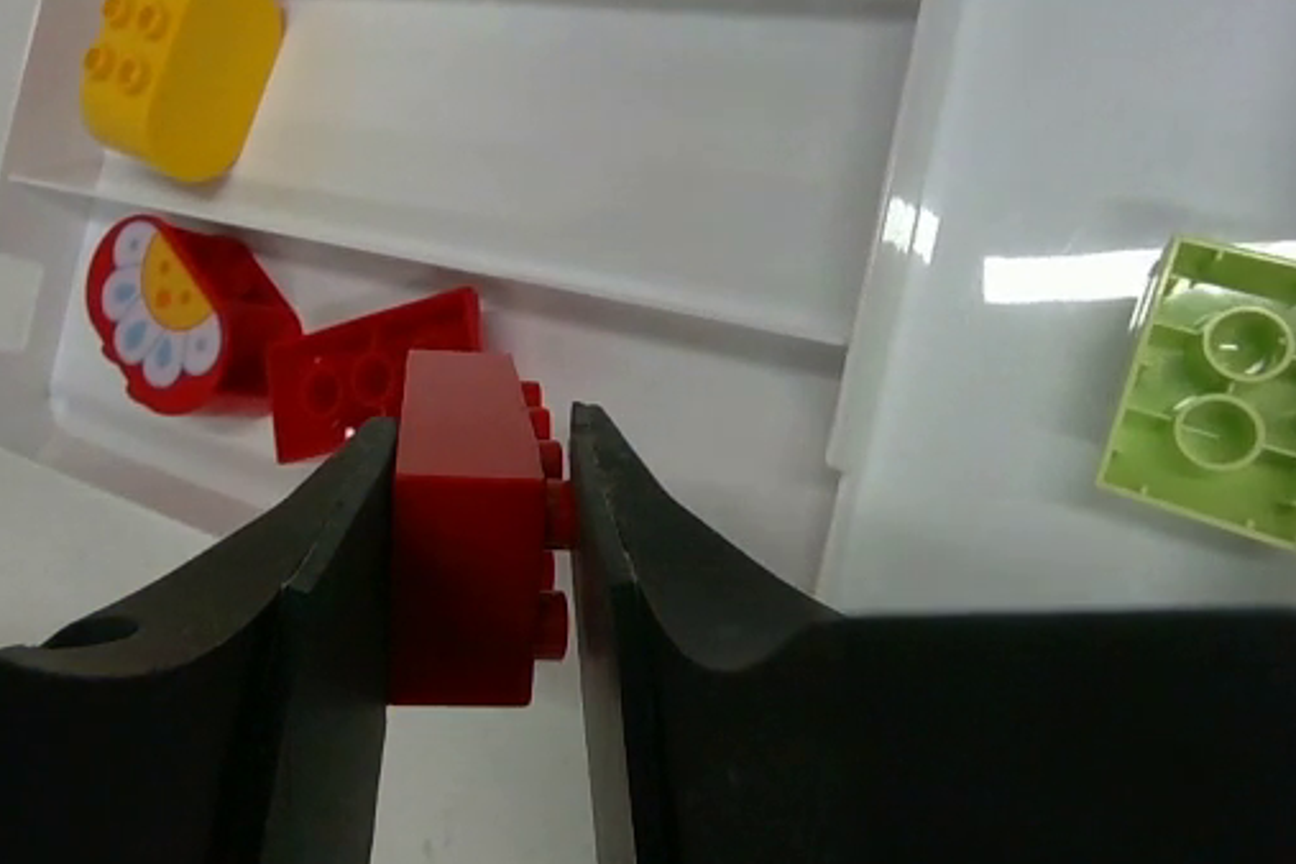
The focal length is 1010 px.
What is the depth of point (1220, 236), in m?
0.19
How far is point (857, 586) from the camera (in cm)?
21.2
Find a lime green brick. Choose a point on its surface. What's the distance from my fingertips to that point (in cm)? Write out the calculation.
Where the fingertips would meet: at (488, 432), depth ≈ 14.9 cm
Lime green brick: at (1225, 420), depth ≈ 17.2 cm
Forward = object depth - fingertip depth = 17.2 - 14.9 = 2.3 cm
Right of the fingertips ≈ 12.6 cm
Down from the fingertips ≈ 0.1 cm
Straight-line distance = √(forward² + right² + down²) = √(2.3² + 12.6² + 0.1²) = 12.8 cm
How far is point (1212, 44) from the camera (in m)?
0.20
